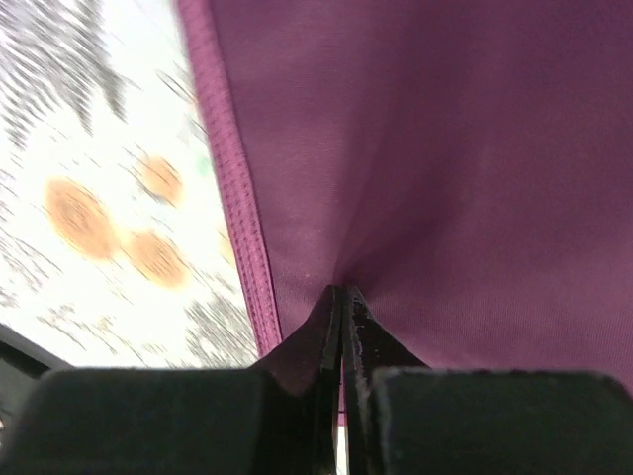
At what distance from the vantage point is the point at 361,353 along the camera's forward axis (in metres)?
0.09

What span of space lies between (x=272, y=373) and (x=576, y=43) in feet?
0.31

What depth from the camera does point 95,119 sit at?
6.35 inches

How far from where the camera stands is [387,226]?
0.13m

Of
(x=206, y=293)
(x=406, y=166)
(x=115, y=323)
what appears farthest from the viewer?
(x=115, y=323)

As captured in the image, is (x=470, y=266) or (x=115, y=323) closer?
(x=470, y=266)

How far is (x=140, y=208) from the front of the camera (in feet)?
0.57

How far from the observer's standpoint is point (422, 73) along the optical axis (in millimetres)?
107

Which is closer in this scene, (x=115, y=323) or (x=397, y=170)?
(x=397, y=170)

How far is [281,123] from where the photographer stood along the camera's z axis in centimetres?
12.9

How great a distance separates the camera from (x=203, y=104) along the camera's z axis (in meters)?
0.14

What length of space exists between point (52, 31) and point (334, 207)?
0.11 meters

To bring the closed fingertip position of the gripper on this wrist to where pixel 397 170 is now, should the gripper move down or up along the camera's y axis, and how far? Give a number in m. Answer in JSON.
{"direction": "up", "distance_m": 0.039}

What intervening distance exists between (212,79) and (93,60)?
0.159 ft

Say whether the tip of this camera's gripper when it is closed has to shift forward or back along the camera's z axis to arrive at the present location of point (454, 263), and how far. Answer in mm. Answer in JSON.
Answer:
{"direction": "back", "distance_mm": 22}

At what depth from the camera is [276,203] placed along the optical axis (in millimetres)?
143

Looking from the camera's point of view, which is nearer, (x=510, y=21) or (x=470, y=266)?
(x=510, y=21)

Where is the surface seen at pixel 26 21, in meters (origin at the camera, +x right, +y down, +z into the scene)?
(-0.099, -0.074, 0.153)

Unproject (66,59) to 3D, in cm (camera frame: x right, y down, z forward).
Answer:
(-8.6, -6.2, 15.4)

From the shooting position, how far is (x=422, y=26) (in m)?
0.10

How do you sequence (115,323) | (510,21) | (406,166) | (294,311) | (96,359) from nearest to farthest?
(510,21) < (406,166) < (294,311) < (115,323) < (96,359)

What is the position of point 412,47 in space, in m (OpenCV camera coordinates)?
(0.024, -0.047, 0.105)

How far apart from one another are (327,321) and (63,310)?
0.19 m

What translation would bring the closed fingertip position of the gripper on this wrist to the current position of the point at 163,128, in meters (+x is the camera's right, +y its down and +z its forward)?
(-0.062, -0.058, 0.002)

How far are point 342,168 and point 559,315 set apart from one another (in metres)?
0.08

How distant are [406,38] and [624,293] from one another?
90 mm

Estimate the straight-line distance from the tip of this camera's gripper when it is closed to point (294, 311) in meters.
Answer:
0.02
